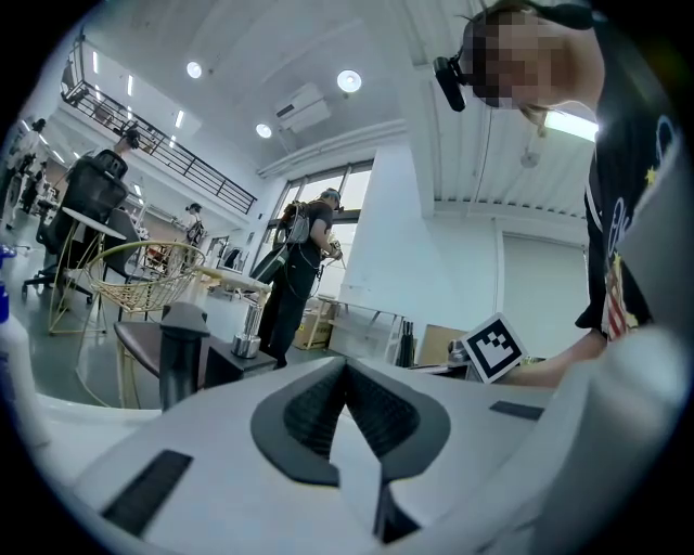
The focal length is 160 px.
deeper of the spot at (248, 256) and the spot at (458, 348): The spot at (248, 256)
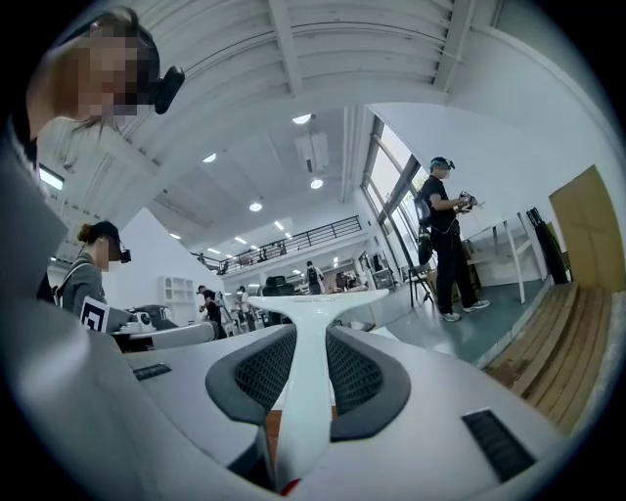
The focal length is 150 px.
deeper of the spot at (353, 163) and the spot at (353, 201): The spot at (353, 201)
